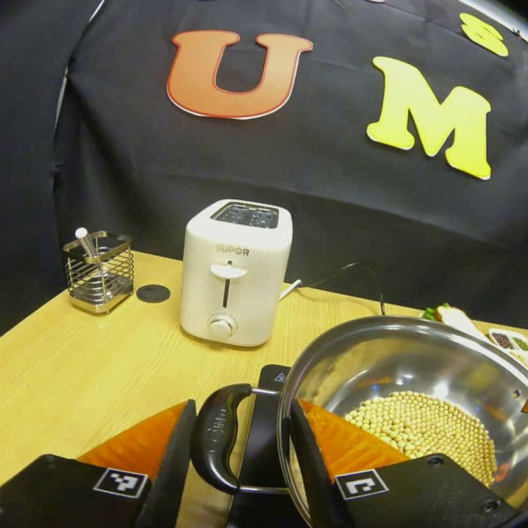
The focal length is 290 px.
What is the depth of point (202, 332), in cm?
33.1
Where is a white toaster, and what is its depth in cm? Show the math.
Location: (240, 233)
Endpoints: (183, 263), (283, 280)
Apparent span = √((283 − 183)² + (280 − 263)²) = 101 px
Real span ≈ 10.8 cm
Depth = focal length × real span ÷ apparent span = 290 × 10.8 ÷ 101 = 31.0 cm
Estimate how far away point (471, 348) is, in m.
0.199
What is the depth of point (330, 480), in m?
0.068
